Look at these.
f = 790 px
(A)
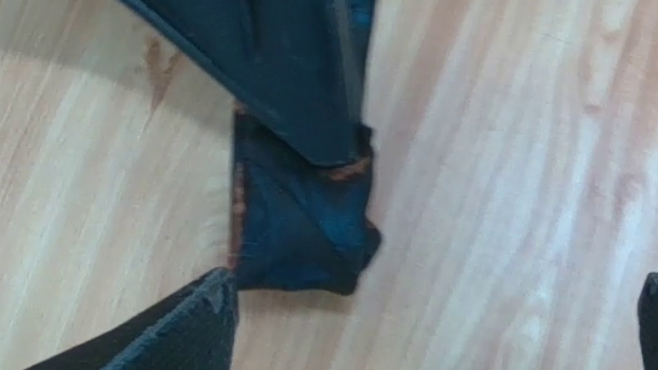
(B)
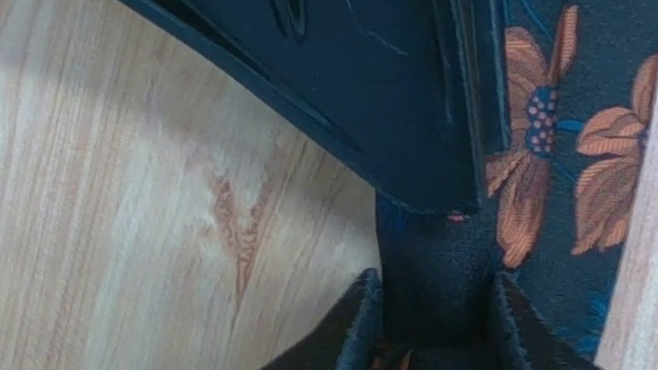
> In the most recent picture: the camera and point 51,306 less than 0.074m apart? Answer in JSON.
{"value": false}
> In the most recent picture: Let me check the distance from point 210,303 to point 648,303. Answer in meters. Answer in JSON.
{"value_m": 0.086}
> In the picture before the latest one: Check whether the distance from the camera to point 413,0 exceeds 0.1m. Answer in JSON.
{"value": true}
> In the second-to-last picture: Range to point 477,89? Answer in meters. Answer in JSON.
{"value_m": 0.237}
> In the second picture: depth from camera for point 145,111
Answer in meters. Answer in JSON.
{"value_m": 0.164}
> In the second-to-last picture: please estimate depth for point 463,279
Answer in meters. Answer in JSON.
{"value_m": 0.223}
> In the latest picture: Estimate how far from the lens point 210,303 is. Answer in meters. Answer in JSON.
{"value_m": 0.159}
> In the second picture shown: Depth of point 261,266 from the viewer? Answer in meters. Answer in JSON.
{"value_m": 0.158}
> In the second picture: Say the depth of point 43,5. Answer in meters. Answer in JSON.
{"value_m": 0.168}
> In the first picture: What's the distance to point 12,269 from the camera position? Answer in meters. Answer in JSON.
{"value_m": 0.239}
